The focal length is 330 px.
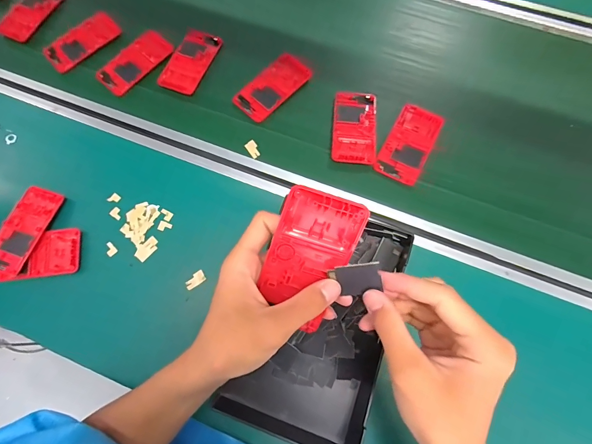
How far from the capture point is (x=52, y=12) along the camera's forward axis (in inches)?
21.65

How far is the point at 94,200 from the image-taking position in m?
0.601

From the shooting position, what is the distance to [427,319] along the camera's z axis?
274 mm

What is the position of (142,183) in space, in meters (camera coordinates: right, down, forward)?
(-0.314, -0.079, 0.644)

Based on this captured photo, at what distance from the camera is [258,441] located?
407 millimetres

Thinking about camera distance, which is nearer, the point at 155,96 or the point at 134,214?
the point at 134,214

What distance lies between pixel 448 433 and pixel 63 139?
2.088 ft

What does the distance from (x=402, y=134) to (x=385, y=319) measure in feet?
1.087

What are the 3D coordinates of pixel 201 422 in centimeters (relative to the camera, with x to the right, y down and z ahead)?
(-11.9, 25.1, 40.1)

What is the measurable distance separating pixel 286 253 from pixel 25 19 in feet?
2.125

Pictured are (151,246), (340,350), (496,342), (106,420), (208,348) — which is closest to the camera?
(496,342)

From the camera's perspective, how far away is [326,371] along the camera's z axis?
1.275ft

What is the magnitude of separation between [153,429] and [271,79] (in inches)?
19.07

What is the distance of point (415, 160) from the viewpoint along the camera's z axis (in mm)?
490

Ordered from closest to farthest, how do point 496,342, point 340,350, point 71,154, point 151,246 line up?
point 496,342
point 340,350
point 151,246
point 71,154

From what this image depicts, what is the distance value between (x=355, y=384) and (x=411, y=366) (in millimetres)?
185

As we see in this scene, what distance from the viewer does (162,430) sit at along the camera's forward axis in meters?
0.295

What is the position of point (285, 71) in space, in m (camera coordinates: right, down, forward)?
(-0.018, -0.241, 0.529)

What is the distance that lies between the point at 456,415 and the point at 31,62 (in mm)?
734

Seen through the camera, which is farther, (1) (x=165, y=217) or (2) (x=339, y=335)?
(1) (x=165, y=217)

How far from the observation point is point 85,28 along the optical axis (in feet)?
1.710

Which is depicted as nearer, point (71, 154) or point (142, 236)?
point (142, 236)

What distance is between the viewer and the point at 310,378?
0.382 meters
